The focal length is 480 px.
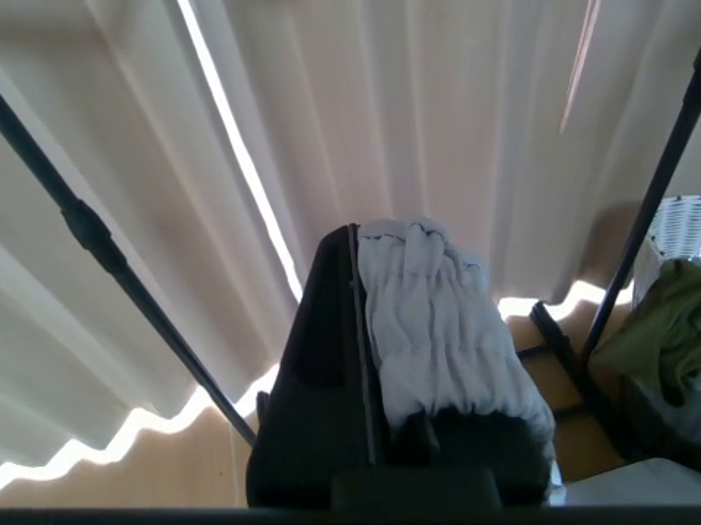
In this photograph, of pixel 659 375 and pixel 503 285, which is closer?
pixel 659 375

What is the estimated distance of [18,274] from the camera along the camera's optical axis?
725mm

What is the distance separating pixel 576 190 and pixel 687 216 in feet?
0.62

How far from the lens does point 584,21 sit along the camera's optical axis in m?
0.68

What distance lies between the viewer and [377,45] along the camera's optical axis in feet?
2.00

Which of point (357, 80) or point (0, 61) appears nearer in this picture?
point (0, 61)

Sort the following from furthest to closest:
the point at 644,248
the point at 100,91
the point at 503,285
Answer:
the point at 503,285, the point at 644,248, the point at 100,91

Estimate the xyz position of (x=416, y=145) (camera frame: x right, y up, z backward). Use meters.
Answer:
(0.107, 0.191, -0.772)

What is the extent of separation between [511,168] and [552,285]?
1.457ft

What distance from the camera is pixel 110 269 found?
1.699ft

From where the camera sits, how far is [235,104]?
60.5 centimetres

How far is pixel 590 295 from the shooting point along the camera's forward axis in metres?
1.23

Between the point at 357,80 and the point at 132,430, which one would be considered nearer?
the point at 357,80

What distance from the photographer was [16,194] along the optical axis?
64.2 centimetres

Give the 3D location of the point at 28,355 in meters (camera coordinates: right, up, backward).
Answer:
(-0.639, -0.184, -0.912)

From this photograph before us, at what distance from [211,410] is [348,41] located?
97.7 centimetres

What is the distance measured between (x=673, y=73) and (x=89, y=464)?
1.50 meters

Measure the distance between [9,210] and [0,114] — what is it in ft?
1.12

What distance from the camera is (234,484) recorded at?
1095 mm

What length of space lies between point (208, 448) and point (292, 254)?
2.033 ft

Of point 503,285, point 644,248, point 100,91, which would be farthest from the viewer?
point 503,285

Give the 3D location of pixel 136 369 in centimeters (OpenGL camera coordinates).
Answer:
(-46.5, -23.3, -101.3)

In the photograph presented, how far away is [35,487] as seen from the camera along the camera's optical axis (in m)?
1.16
